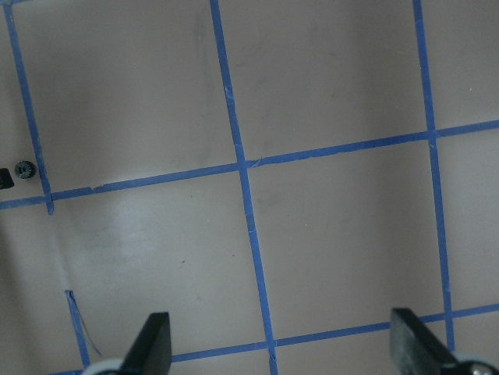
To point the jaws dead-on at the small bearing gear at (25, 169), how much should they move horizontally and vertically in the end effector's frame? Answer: 29.0cm left / 4.7cm up
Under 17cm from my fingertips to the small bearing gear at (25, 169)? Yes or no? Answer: No
